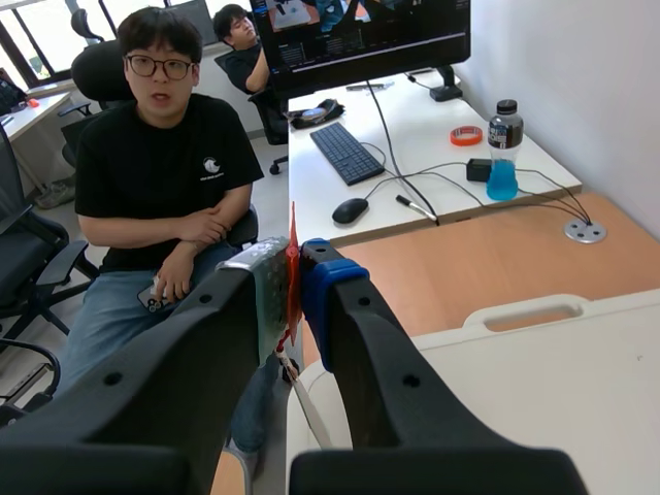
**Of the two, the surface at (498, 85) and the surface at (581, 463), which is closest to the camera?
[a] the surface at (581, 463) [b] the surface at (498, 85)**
[a] the surface at (581, 463)

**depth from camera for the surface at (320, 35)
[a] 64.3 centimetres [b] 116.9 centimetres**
[b] 116.9 centimetres

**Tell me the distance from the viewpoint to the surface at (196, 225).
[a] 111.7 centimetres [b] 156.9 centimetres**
[a] 111.7 centimetres

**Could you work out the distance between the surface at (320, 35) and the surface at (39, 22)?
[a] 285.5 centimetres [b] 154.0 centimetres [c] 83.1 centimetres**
[a] 285.5 centimetres

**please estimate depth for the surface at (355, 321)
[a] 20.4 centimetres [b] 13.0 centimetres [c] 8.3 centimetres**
[c] 8.3 centimetres

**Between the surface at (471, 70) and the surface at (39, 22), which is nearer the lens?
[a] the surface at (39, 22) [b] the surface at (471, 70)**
[b] the surface at (471, 70)

